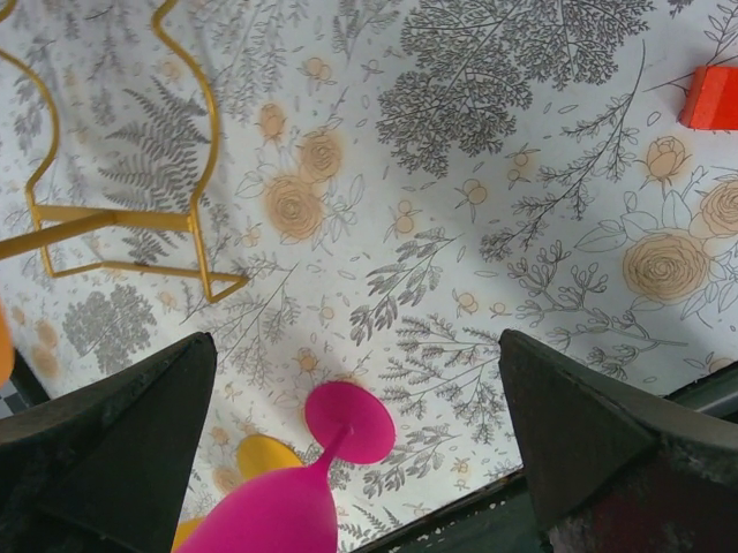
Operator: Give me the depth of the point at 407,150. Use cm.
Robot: approximately 29.0cm
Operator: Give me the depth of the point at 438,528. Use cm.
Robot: approximately 38.8cm
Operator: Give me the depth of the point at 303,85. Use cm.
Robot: approximately 29.9cm
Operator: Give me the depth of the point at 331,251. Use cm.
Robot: approximately 33.4cm
